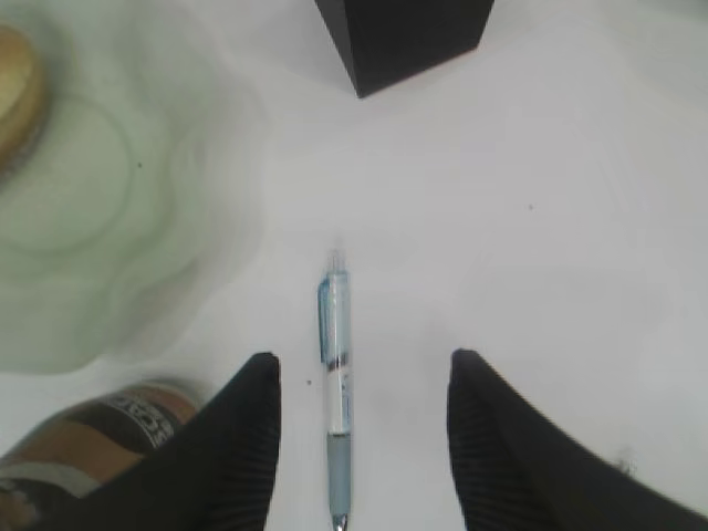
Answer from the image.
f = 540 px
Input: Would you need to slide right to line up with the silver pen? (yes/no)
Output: no
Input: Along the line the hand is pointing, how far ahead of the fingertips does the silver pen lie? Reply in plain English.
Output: Projected onto the approach axis, the distance from the fingertips to the silver pen comes to 15.2 centimeters.
